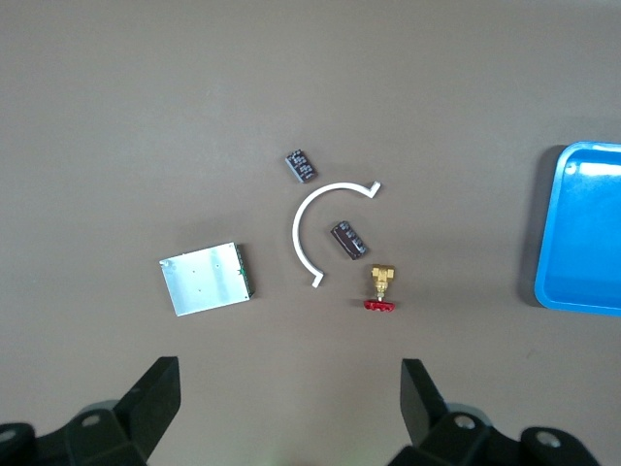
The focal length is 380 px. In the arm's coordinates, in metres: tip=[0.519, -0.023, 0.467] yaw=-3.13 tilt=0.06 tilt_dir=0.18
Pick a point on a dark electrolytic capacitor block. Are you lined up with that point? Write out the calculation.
Dark electrolytic capacitor block: pixel (350, 242)
Where the gripper would land: (323, 246)
Gap right in the image: about 0.044 m
Gap up in the image: about 0.009 m
Image right, in the arm's axes = (cos(yaw), sin(yaw)) = (cos(-3.13), sin(-3.13)) = (-1.000, -0.012)
Image up, in the arm's axes = (-sin(yaw), cos(yaw)) = (0.012, -1.000)
Move = gap right * image right + gap up * image up = 0.044 * (-1.000, -0.012) + 0.009 * (0.012, -1.000) = (-0.044, -0.010) m
Goal = tip + move = (0.519, -0.023) + (-0.044, -0.010) = (0.475, -0.033) m
Length of the move = sqrt((-0.044)^2 + (-0.010)^2) = 0.045 m
Lined up (within 0.02 m)? 0.045 >= 0.02, so no
